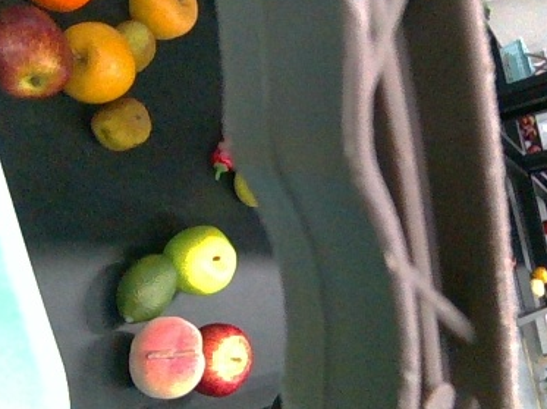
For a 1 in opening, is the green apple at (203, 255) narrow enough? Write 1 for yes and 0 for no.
0

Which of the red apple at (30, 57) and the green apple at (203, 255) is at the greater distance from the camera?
The green apple, I'd say.

